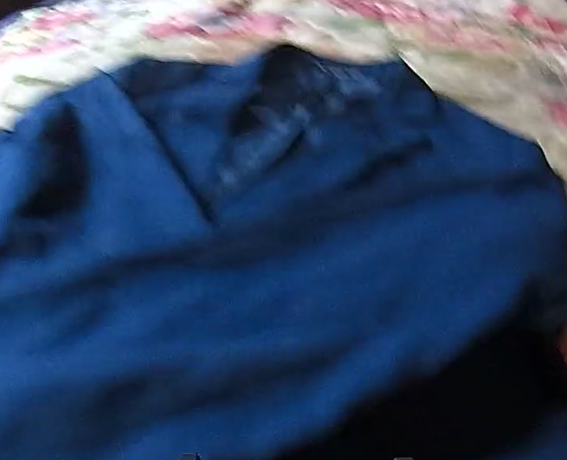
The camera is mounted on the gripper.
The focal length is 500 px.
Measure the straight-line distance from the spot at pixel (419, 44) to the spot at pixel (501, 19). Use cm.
Around 36.4 cm

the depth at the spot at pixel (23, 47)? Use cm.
Around 72.3 cm

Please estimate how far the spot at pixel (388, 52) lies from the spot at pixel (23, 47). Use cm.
Around 57.6 cm

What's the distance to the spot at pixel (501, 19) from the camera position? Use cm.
Around 92.7 cm

